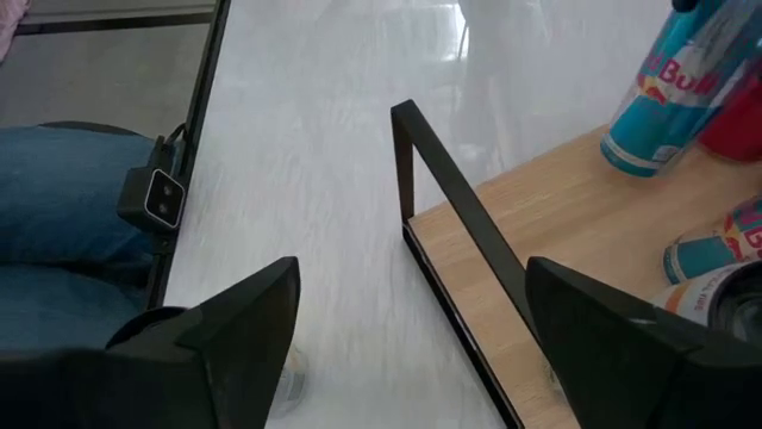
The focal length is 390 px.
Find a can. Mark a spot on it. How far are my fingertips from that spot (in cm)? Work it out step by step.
Where the fingertips would meet: at (416, 280), depth: about 10.9 cm
Can: at (692, 70), depth: about 21.6 cm
Ahead = object depth - fingertip depth = 21.6 - 10.9 = 10.7 cm
Right of the fingertips: about 16.5 cm
Down from the fingertips: about -9.9 cm
Total distance = sqrt(ahead^2 + right^2 + down^2) = sqrt(10.7^2 + 16.5^2 + (-9.9)^2) = 22.0 cm
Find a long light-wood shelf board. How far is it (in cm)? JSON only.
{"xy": [584, 215], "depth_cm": 28.6}
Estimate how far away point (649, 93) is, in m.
0.241
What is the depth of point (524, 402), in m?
0.240
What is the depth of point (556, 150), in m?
0.310
